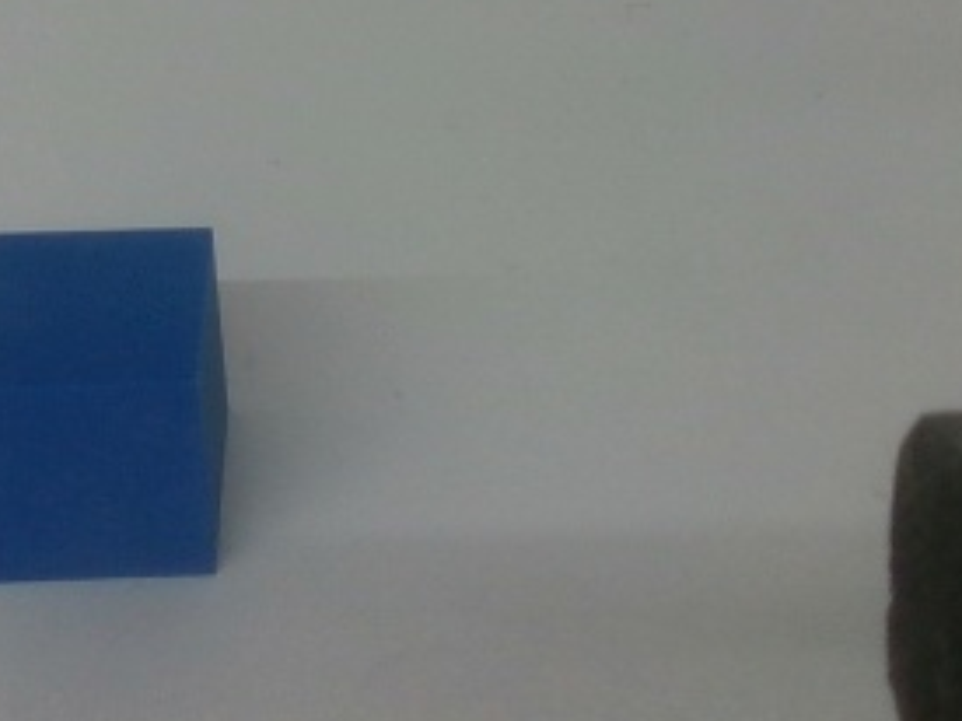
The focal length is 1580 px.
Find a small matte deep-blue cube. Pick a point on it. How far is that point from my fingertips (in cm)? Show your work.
Where the fingertips would meet: at (437, 531), depth ≈ 11.9 cm
Small matte deep-blue cube: at (78, 404), depth ≈ 29.9 cm
Ahead = object depth - fingertip depth = 29.9 - 11.9 = 18.0 cm
Right of the fingertips ≈ -6.2 cm
Down from the fingertips ≈ 1.9 cm
Distance = √(ahead² + right² + down²) = √(18.0² + (-6.2)² + 1.9²) = 19.1 cm
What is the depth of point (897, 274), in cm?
40.0
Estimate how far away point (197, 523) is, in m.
0.315
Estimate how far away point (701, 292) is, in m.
0.396
